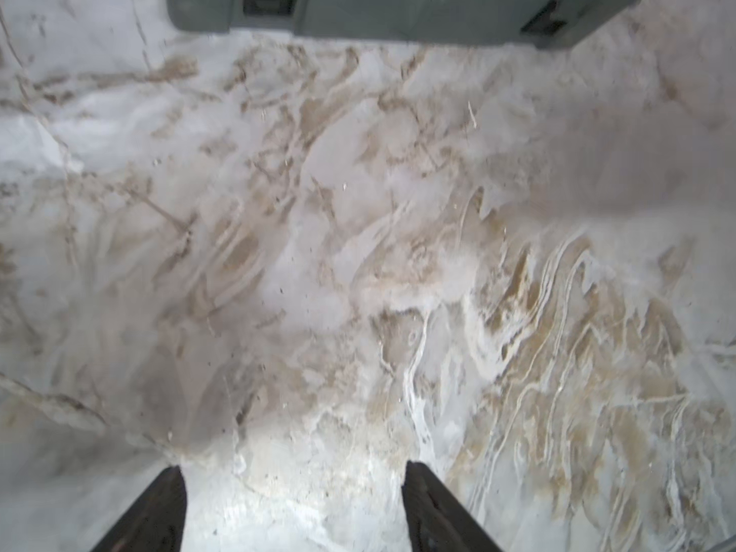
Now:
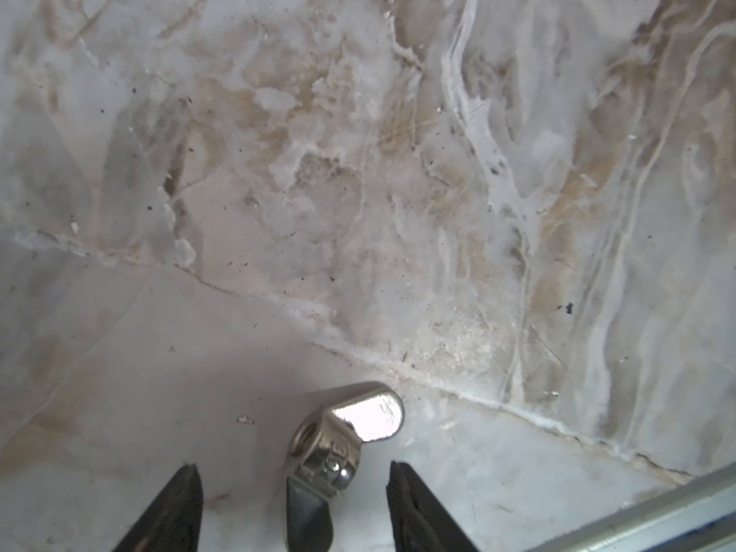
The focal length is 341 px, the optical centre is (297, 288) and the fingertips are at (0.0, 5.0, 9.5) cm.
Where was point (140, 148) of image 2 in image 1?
[227, 391]
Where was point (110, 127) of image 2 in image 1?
[211, 374]
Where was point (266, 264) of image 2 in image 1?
[289, 479]
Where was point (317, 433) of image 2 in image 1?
out of view
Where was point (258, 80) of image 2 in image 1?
[306, 364]
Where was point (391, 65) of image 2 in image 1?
[378, 370]
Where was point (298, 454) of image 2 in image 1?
out of view
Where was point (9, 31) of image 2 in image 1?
[164, 304]
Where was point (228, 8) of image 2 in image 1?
[297, 321]
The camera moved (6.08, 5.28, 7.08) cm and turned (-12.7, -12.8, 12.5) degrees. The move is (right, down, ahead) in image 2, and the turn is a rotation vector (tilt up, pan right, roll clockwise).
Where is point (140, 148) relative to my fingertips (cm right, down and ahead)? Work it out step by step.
Match in image 1: (227, 391)
Lens distortion: small
With the camera's turn undone = (227, 391) rotated by (12.7, 12.8, -12.5) degrees = (320, 316)
Disparity in x = 320 - 140 = 180 px
Pixels from centre = 320 - 297 = 23 px
Depth = (focal length · move right - pixels from centre · move ahead) / disparity = (341 · 6.08 - 23 · 7.08) / 180 = (2073.28 - 162.84) / 180 = 1910.44 / 180 = 10.6 cm
Right of the camera ≈ -4.9 cm
Down from the camera ≈ -4.1 cm
Offset = (right, down, depth) - fingertips = (-4.9, -4.1, 10.6) - (0.0, 5.0, 9.5) = (-4.9, -9.1, 1.1) cm
Between the fingers? no
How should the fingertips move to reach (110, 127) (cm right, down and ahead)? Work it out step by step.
Match in image 1: (211, 374)
Lens distortion: small
With the camera's turn undone = (211, 374) rotated by (12.7, 12.8, -12.5) degrees = (301, 303)
Disparity in x = 301 - 110 = 191 px
Pixels from centre = 301 - 297 = 4 px
Depth = (focal length · move right - pixels from centre · move ahead) / disparity = (341 · 6.08 - 4 · 7.08) / 191 = (2073.28 - 28.32) / 191 = 2044.96 / 191 = 10.7 cm
Right of the camera ≈ -5.9 cm
Down from the camera ≈ -4.7 cm
Offset = (right, down, depth) - fingertips = (-5.9, -4.7, 10.7) - (0.0, 5.0, 9.5) = (-5.9, -9.7, 1.2) cm
Between the fingers? no
